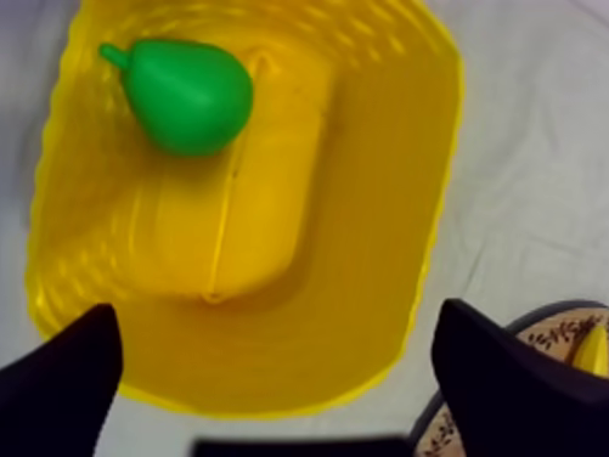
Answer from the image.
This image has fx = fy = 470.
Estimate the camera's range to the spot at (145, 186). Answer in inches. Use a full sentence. The z-distance from the camera to the spot at (145, 186) is 11.4 in.
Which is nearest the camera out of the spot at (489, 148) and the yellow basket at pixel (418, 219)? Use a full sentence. Of the two, the spot at (489, 148) and the yellow basket at pixel (418, 219), the one nearest the camera is the yellow basket at pixel (418, 219).
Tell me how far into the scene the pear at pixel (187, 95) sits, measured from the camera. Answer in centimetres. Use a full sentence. The pear at pixel (187, 95) lies at roughly 23.2 cm from the camera.
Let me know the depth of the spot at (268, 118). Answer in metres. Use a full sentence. Seen from the camera, the spot at (268, 118) lies at a depth of 0.302 m.
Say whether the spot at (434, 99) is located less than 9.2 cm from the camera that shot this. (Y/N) N
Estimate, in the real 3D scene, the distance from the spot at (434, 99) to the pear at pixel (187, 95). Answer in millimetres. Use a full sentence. The Euclidean distance from the spot at (434, 99) to the pear at pixel (187, 95) measures 127 mm.
